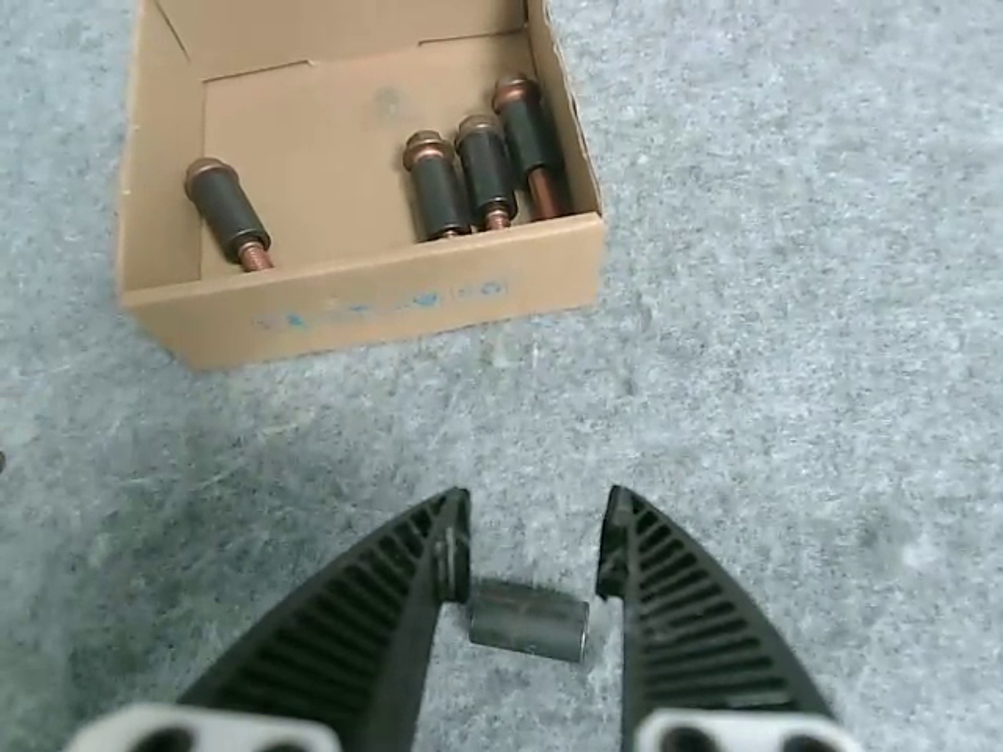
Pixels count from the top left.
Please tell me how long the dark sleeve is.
3.6 cm

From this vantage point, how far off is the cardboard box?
23.2 cm

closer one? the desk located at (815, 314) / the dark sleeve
the dark sleeve

